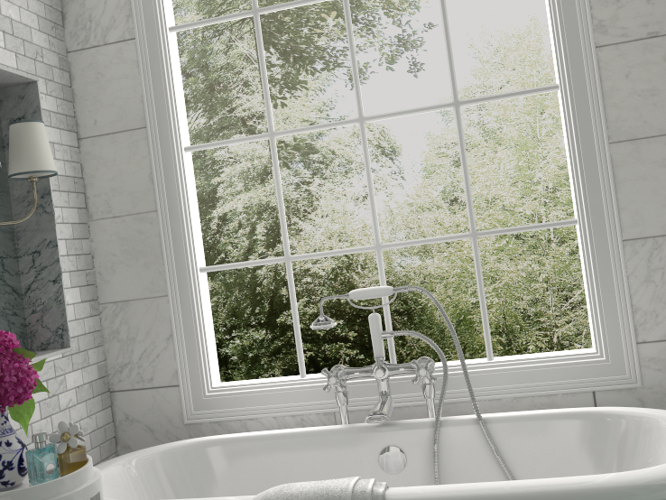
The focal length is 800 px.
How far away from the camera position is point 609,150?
303 cm

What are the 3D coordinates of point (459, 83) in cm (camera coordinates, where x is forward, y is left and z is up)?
(815, -128, 169)

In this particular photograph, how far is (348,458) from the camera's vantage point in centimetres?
295

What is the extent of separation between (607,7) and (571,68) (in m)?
0.25

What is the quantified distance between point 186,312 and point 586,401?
64.4 inches

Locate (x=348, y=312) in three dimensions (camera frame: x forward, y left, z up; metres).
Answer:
(8.43, -0.16, -0.66)

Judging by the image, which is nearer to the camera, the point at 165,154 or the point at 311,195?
the point at 165,154

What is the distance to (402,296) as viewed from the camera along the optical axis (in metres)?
8.32

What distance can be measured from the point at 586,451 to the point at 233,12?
22.8 feet

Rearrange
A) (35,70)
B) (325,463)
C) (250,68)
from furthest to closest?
(250,68) > (35,70) > (325,463)

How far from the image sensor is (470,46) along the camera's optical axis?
8.11 m

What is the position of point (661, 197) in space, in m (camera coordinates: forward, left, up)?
(3.00, -1.21, 0.20)

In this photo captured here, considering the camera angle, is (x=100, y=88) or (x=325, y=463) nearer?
(x=325, y=463)

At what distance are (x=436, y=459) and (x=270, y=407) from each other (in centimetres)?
78

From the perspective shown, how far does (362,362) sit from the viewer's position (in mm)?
8421

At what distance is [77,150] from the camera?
3434 mm

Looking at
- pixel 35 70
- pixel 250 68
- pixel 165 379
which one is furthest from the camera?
pixel 250 68

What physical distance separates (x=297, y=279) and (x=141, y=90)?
525 centimetres

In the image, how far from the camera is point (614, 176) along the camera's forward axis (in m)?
3.03

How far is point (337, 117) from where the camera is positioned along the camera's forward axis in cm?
840

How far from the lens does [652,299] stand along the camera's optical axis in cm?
302

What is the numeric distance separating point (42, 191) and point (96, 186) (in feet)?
0.97

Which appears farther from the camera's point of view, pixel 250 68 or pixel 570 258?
pixel 250 68
